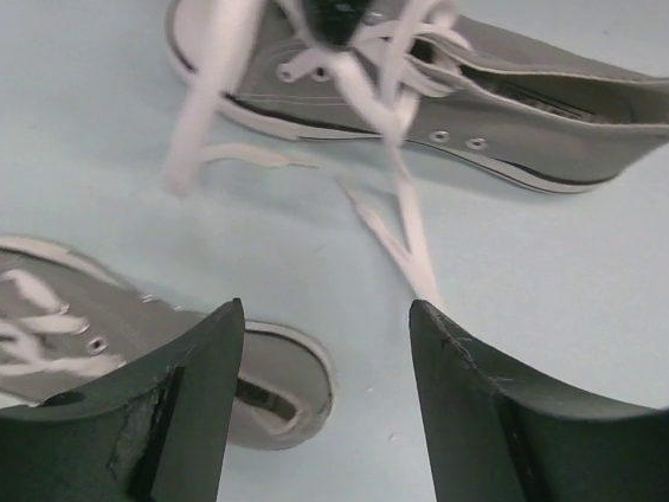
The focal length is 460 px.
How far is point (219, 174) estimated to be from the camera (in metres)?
0.272

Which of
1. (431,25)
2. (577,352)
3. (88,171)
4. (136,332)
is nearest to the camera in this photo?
(431,25)

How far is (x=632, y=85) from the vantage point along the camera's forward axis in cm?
19.3

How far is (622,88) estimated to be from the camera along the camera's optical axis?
0.650 feet

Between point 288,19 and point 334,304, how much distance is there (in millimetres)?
152

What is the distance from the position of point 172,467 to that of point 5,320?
0.196 m

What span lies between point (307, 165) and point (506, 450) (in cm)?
21.6

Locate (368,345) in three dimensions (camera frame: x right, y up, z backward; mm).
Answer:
(20, -54, -265)

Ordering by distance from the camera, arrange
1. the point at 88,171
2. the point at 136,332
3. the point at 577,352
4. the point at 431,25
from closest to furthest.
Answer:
the point at 431,25 → the point at 136,332 → the point at 577,352 → the point at 88,171

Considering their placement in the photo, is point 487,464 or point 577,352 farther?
point 577,352

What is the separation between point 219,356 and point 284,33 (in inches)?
6.79

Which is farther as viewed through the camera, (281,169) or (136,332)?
(281,169)

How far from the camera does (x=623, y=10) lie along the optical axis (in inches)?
10.07

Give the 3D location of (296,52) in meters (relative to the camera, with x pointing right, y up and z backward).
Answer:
(-0.018, 0.096, -0.224)

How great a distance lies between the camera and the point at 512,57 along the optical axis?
0.202 metres

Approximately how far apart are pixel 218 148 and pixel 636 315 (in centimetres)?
25.3

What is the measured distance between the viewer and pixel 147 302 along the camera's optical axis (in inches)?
9.19

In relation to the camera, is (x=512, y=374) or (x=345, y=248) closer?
(x=512, y=374)

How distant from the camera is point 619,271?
253 mm

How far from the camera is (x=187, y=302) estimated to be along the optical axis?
0.273 metres

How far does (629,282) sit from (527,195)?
7.3cm

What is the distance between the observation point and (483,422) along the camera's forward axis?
8.2 centimetres

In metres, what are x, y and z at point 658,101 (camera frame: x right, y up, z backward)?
(0.136, 0.063, -0.194)
